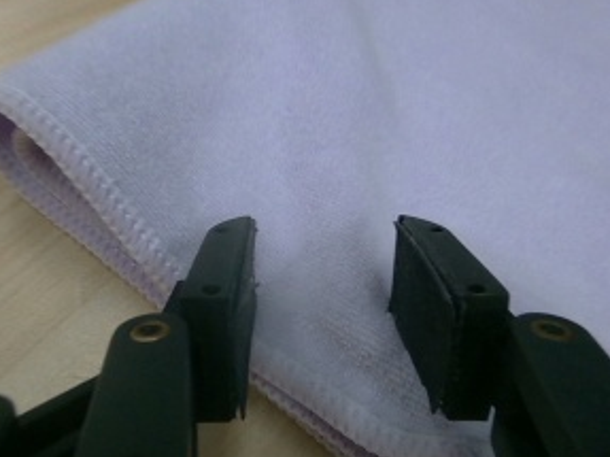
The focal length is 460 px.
- Say the depth of pixel [394, 115].
(A) 23 cm (B) 16 cm (C) 11 cm
- B
- Taking 5 cm as the threshold, is pixel [158, 81] beyond it from the camera?
(A) No (B) Yes
- B
- Camera distance of pixel [222, 447]?
(A) 6 cm (B) 11 cm (C) 4 cm
- B
- Depth to pixel [258, 202], please.
(A) 22 cm (B) 11 cm
- B
- how far between pixel [100, 35] and pixel [222, 447]
(A) 10 cm (B) 21 cm
- A
